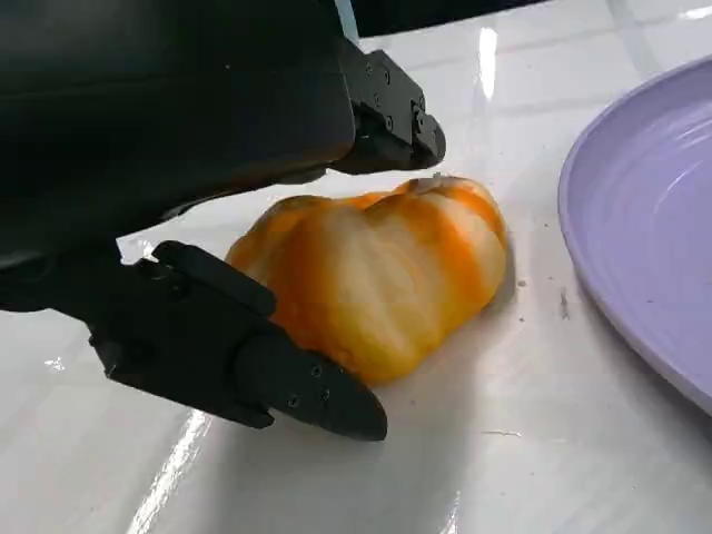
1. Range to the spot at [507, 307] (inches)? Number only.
6.4
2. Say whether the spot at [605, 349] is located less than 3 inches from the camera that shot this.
Nope
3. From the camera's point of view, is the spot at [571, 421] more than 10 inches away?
Nope
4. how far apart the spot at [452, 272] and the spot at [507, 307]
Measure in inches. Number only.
1.5
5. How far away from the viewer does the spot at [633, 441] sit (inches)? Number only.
4.7
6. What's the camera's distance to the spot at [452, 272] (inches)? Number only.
5.5
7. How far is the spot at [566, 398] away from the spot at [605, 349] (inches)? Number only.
0.9
